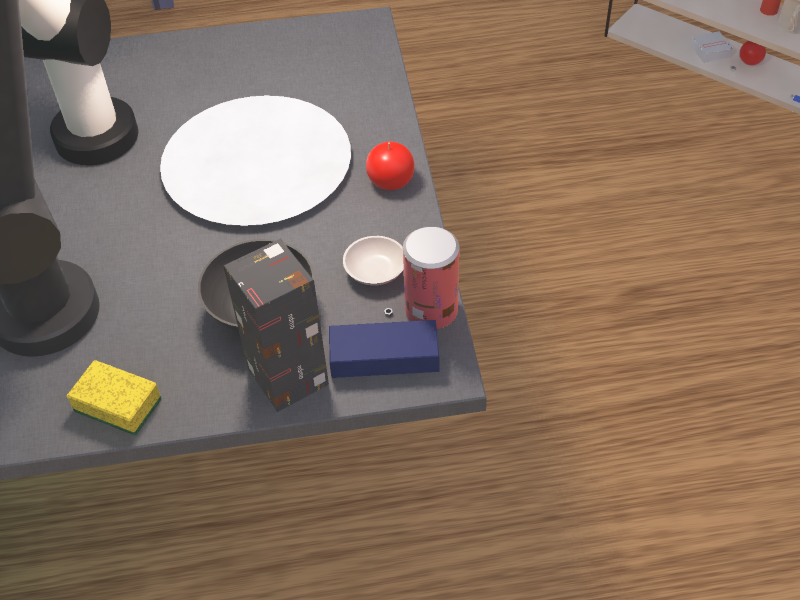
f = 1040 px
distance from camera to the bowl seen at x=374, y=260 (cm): 135
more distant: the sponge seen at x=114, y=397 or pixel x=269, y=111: pixel x=269, y=111
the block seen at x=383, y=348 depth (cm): 122
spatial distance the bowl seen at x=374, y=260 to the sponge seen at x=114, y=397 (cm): 37
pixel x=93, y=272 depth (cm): 136
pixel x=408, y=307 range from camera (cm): 127
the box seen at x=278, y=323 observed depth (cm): 110
